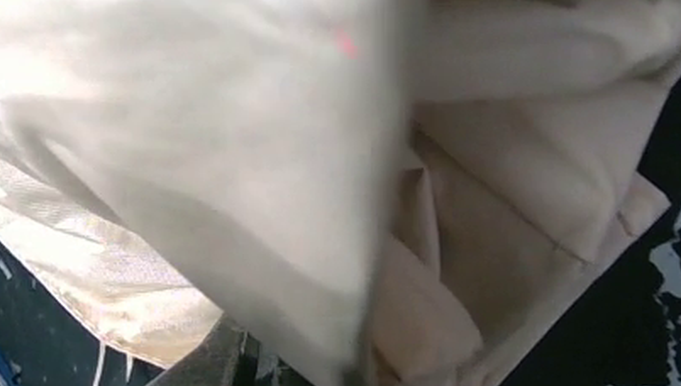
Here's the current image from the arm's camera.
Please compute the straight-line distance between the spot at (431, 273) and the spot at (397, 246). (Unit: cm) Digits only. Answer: 0.7
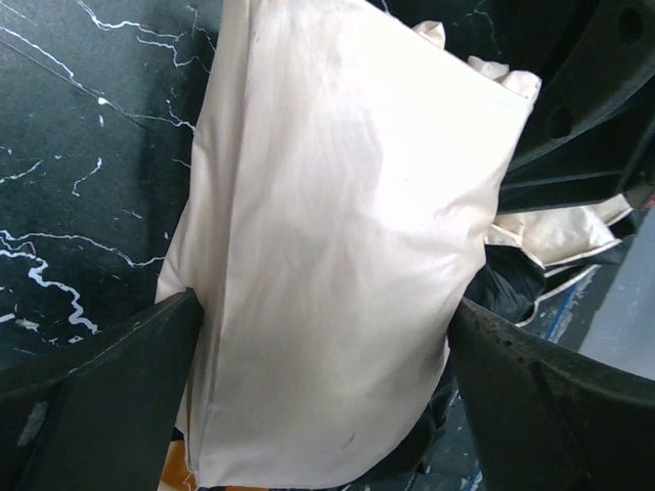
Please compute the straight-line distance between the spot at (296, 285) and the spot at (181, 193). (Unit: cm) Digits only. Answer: 6.1
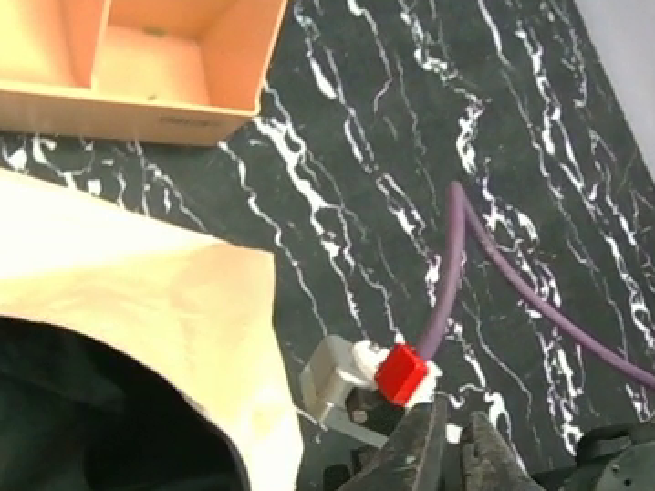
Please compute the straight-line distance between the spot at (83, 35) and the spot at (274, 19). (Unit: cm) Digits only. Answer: 8.7
